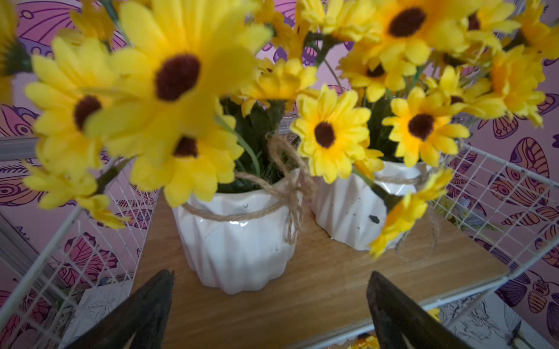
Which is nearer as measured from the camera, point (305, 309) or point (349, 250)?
point (305, 309)

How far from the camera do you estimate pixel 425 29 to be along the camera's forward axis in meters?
0.087

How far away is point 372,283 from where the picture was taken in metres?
0.096

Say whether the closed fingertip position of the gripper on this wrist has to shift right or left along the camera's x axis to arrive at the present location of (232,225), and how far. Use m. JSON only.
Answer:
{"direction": "left", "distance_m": 0.020}

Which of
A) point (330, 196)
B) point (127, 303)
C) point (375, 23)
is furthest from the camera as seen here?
point (330, 196)

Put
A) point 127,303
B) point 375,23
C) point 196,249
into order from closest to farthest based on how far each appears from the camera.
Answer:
1. point 127,303
2. point 375,23
3. point 196,249

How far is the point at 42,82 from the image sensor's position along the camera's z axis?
70 mm

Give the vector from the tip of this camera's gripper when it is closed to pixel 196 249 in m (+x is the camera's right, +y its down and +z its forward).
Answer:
(-0.045, -0.006, 0.022)

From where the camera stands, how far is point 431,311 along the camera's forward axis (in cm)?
15.0

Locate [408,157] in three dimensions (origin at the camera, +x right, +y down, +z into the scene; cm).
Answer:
(7.4, -0.7, 10.5)

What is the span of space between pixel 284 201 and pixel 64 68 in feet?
0.341

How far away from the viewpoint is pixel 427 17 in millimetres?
85

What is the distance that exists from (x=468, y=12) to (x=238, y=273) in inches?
6.48

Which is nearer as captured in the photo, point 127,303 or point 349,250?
point 127,303

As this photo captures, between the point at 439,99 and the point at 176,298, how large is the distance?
195 millimetres

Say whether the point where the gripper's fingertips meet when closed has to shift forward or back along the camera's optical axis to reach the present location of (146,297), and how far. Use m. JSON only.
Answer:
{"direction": "back", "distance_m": 0.024}

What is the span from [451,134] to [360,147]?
0.049m

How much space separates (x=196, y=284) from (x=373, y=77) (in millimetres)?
169

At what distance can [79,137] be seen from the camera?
0.075 metres

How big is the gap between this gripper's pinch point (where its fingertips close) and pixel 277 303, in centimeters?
5.3

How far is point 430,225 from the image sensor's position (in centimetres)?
19.7

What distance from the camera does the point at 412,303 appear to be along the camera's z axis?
7.5 centimetres

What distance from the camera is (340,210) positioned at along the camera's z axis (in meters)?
0.157

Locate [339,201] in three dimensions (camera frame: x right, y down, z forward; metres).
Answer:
(0.055, 0.023, 0.155)

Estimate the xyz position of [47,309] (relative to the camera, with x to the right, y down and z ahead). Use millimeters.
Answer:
(-589, 347, 516)

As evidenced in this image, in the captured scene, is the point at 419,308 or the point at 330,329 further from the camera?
the point at 330,329

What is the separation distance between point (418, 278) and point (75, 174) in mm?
220
